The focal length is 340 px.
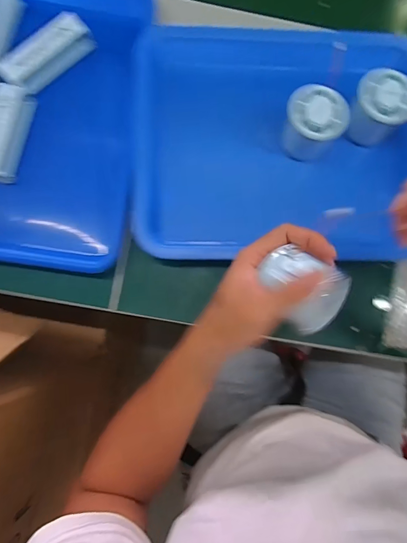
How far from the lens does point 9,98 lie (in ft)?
1.275

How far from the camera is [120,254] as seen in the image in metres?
0.396

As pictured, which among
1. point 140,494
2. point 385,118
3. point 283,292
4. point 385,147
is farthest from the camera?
point 385,147

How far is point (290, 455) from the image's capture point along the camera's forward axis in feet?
1.114

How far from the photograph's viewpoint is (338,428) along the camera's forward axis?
37.3 cm

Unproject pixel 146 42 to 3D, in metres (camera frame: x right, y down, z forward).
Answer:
(-0.061, -0.248, 0.388)

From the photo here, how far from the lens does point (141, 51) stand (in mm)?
390

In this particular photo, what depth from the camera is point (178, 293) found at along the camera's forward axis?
40.2cm

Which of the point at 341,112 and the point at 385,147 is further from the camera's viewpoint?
the point at 385,147

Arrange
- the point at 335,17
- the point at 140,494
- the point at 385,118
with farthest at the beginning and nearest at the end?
the point at 335,17 > the point at 385,118 > the point at 140,494

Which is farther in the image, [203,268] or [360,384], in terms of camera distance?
[360,384]

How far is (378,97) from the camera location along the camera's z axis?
0.357 metres

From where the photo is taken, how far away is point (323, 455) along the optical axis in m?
0.330

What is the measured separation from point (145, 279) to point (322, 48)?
31.9 cm

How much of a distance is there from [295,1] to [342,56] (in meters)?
0.523

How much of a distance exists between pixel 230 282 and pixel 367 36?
0.316m

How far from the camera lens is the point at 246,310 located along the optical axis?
264 millimetres

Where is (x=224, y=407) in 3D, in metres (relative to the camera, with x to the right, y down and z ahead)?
(0.032, 0.200, 0.481)

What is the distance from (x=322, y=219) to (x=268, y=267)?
20.7cm

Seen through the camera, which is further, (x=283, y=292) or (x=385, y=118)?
(x=385, y=118)

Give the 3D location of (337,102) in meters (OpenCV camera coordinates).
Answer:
(0.141, -0.175, 0.354)

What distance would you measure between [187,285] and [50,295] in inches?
9.28

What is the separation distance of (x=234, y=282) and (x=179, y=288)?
145 millimetres
